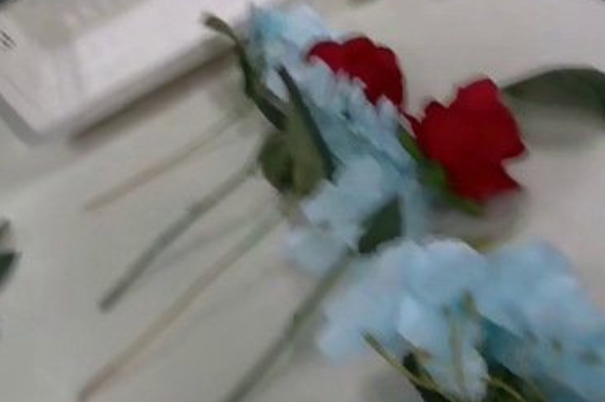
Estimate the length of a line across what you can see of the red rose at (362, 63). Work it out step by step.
Actual size ≈ 7.0 cm
Endpoints: (331, 41), (404, 92)
Apparent size = √((404 - 331)² + (92 - 41)²) = 89 px
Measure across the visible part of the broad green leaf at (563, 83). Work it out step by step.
Actual size ≈ 3.5 cm
Endpoints: (557, 107), (568, 66)
Apparent size = √((568 - 557)² + (107 - 66)²) = 42 px
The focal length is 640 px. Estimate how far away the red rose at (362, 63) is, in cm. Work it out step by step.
Depth = focal length × actual size / apparent size = 640 × 7.0 / 89 = 50.3 cm
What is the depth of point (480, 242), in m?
0.422
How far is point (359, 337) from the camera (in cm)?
32.6
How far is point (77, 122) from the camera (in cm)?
66.6
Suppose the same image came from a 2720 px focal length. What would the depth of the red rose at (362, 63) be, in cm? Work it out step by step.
Depth = focal length × actual size / apparent size = 2720 × 7.0 / 89 = 213.9 cm
